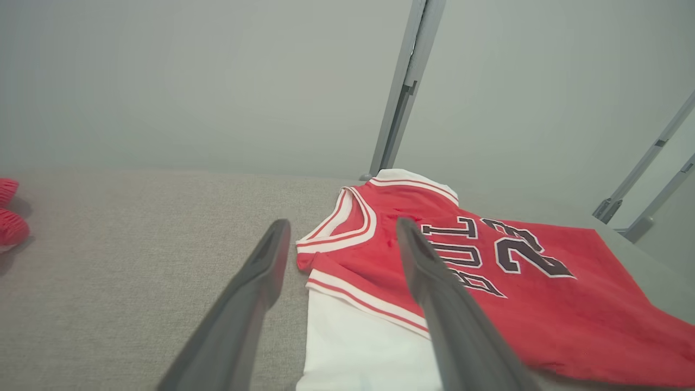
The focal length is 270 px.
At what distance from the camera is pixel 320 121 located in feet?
2.144

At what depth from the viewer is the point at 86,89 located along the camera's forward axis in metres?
0.517

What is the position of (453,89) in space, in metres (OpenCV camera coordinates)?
(0.268, -0.249, 0.672)

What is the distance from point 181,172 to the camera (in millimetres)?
391

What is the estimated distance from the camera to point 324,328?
204 mm

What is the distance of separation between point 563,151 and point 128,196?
1.083 m

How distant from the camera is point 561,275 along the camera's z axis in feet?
0.851

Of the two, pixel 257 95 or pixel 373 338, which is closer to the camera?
pixel 373 338

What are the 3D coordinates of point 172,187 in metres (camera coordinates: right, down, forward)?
(-0.227, -0.002, 0.350)

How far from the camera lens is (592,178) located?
91.9 centimetres

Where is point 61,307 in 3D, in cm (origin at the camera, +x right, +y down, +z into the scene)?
(-21.4, 8.9, 18.9)

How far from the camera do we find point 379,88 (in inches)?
25.10

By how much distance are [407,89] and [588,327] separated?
576 mm

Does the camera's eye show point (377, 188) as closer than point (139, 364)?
No

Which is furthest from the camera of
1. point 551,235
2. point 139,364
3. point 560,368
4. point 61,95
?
point 61,95

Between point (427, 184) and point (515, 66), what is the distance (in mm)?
506

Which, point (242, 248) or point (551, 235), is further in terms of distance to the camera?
point (551, 235)

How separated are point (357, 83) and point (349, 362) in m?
0.569

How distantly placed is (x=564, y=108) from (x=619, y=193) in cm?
52.4

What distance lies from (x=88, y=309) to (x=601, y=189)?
136.7cm

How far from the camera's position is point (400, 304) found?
227 mm

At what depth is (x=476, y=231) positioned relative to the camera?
12.09 inches

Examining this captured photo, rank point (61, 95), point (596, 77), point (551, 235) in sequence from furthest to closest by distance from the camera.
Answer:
point (596, 77), point (61, 95), point (551, 235)
